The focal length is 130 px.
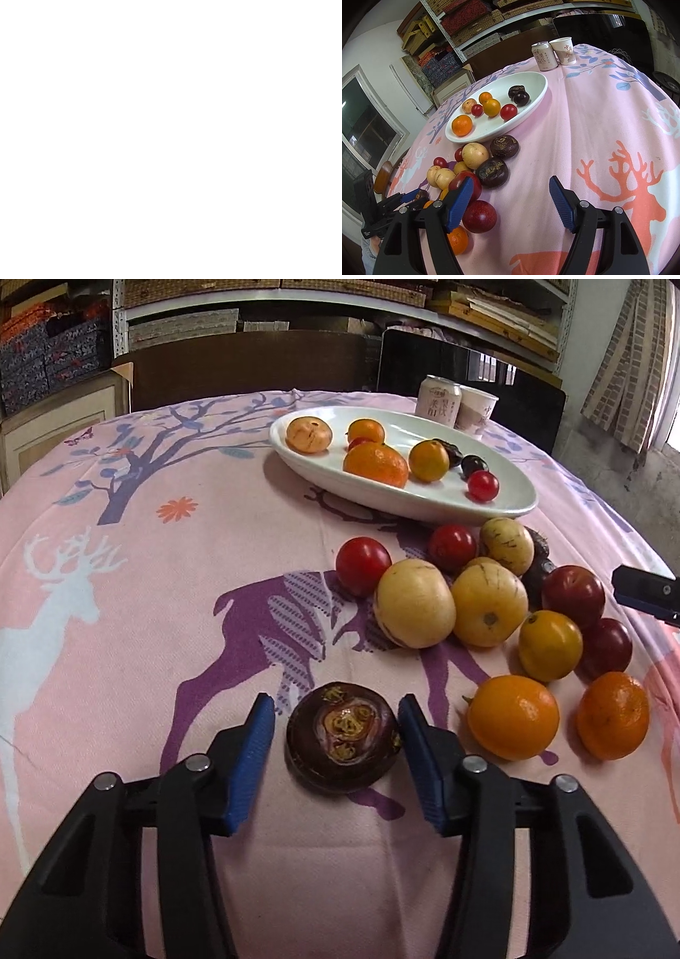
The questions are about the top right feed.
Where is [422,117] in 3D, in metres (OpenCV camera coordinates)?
(-1.060, -0.322, 1.265)

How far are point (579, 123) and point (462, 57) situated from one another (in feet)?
4.434

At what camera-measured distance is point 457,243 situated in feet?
0.337

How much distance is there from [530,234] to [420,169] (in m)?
0.350

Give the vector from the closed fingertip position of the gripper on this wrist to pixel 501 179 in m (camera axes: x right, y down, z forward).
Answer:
(-0.014, 0.007, 0.026)

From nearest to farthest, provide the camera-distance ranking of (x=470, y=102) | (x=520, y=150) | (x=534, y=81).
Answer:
(x=520, y=150) < (x=534, y=81) < (x=470, y=102)

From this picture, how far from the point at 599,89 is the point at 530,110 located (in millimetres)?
137

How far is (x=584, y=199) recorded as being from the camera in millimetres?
104

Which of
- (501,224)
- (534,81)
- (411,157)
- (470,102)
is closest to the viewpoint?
(501,224)

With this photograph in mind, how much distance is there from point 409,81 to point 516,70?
56.57 inches

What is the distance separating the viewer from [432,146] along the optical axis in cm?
35.7

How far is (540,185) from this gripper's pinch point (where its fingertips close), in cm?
3.4

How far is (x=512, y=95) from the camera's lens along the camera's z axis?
0.883 ft

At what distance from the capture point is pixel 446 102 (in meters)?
0.661

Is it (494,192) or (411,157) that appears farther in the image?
(411,157)

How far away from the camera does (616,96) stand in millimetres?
150

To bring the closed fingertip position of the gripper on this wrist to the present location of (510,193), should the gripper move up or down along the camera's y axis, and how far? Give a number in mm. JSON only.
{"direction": "down", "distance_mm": 23}

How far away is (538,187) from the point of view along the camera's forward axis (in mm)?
139

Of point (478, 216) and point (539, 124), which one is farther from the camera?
point (539, 124)

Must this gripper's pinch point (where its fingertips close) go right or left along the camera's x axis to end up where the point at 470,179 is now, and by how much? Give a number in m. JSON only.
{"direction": "left", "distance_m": 0.038}

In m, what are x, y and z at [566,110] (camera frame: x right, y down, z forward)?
(0.089, -0.054, 0.195)

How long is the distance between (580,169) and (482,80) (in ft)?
2.023

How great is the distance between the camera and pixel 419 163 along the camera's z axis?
13.26 inches

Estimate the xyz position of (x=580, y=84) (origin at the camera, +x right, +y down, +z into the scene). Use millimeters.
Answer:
(140, -121, 218)

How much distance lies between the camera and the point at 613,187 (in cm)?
9.4

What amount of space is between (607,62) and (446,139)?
19.15 inches

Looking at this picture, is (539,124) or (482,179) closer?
(482,179)
